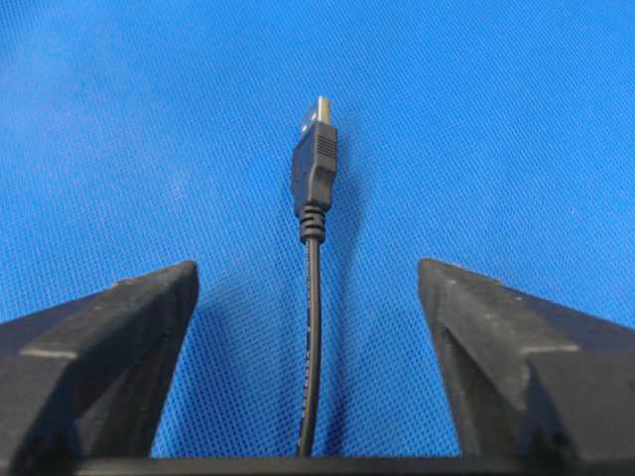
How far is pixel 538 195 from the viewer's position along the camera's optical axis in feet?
0.631

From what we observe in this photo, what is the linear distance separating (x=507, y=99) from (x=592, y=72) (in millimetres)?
33

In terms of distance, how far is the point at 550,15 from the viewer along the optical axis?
0.747 ft

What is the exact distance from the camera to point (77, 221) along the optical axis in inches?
7.14

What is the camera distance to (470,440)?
0.121 m

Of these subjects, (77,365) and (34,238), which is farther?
(34,238)

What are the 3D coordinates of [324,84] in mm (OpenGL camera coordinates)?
(4, 52, -208)

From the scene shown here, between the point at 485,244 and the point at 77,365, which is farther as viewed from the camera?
the point at 485,244

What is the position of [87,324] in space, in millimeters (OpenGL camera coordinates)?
(-37, -13, -105)

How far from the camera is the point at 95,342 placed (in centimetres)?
9.8

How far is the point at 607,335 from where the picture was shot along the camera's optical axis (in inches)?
3.84

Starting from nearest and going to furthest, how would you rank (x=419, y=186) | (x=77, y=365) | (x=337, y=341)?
(x=77, y=365), (x=337, y=341), (x=419, y=186)

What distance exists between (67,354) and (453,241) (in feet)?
0.392

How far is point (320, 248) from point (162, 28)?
0.321 feet

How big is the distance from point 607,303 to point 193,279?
0.112 meters

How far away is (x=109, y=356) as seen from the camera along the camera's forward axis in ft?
0.337

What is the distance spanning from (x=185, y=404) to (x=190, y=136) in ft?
0.269

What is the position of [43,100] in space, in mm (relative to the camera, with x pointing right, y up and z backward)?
(-84, 46, -200)

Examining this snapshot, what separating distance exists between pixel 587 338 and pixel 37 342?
0.271ft

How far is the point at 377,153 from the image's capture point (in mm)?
197

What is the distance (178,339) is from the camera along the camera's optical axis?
141 millimetres

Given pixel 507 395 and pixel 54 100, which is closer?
pixel 507 395

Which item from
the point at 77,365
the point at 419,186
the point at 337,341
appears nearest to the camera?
the point at 77,365
